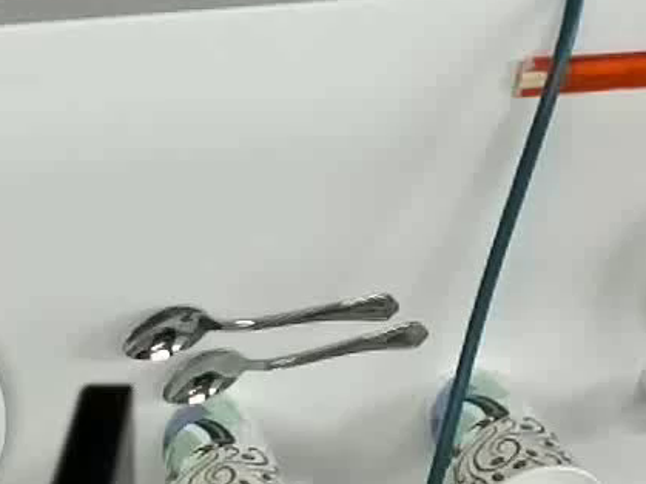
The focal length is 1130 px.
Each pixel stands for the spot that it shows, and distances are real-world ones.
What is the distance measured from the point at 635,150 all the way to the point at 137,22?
299 mm

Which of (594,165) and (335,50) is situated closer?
(335,50)

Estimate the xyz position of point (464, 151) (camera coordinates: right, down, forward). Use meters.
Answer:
(0.078, -0.050, 0.645)

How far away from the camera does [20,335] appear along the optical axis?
63.2cm

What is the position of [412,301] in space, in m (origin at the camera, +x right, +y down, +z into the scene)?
(0.053, 0.037, 0.692)

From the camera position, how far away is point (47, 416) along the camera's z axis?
66.8 cm

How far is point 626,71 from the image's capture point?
0.638m

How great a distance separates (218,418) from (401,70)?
22.8cm

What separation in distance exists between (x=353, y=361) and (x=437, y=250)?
89 millimetres

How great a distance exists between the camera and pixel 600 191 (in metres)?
0.682

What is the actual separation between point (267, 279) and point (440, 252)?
0.342 ft

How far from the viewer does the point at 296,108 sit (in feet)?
1.981

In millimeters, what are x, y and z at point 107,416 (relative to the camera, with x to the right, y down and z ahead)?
(-28, 22, 141)

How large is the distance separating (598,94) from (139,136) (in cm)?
25.5

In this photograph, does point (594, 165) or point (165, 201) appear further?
point (594, 165)

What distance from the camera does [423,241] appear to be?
26.36 inches

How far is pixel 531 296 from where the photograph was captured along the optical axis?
71.4cm

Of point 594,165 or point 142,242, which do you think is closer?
point 142,242

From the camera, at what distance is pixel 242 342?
0.675m

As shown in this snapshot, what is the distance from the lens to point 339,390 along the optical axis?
0.718m

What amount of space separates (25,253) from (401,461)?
0.304 m
